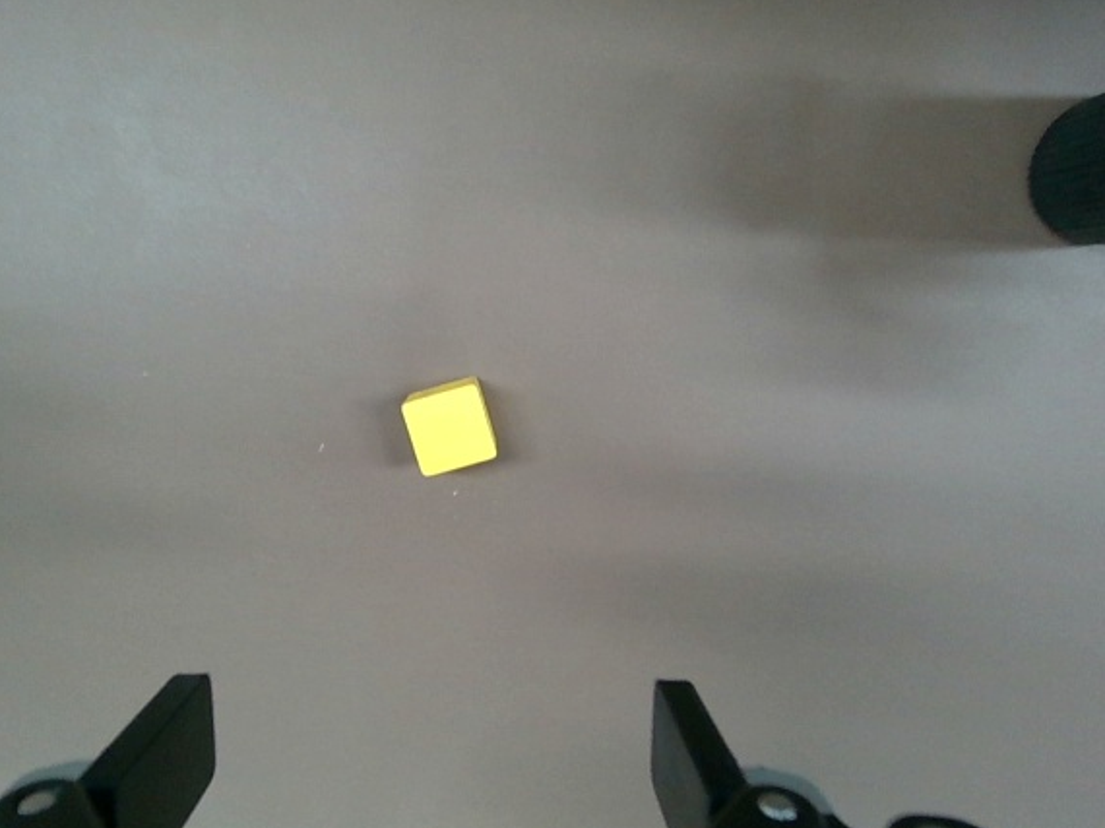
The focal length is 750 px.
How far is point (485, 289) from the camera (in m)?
0.507
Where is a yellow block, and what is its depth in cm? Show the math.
Pixel: (448, 417)
Opposite edges: (438, 387), (461, 467)
Apparent span = √((461 - 438)² + (467 - 387)²) = 83 px
Actual span ≈ 5.3 cm
Depth = focal length × actual span / apparent span = 750 × 5.3 / 83 = 47.9 cm
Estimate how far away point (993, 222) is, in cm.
50.0
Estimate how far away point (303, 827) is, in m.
0.579
